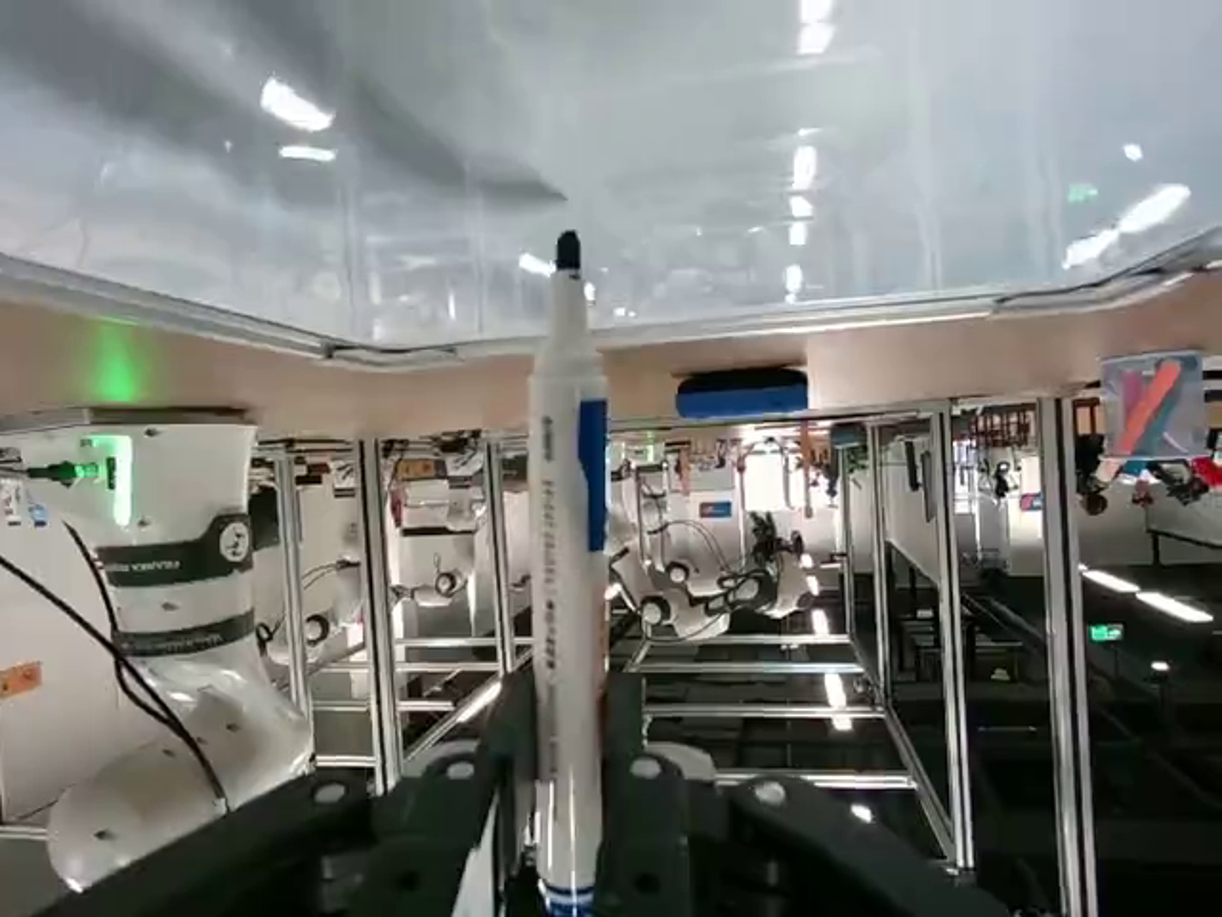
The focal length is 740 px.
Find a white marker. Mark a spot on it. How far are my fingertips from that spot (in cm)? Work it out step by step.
Where the fingertips would meet: pixel (575, 709), depth ≈ 15.6 cm
White marker: pixel (566, 383), depth ≈ 12.9 cm
Forward = object depth − fingertip depth = 12.9 − 15.6 = -2.7 cm
Right of the fingertips ≈ 0.0 cm
Down from the fingertips ≈ -6.6 cm
Total distance = √(forward² + right² + down²) = √((-2.7)² + 0.0² + (-6.6)²) = 7.1 cm
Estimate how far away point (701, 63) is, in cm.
9.2
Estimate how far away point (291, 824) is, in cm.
9.5
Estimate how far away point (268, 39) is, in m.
0.084
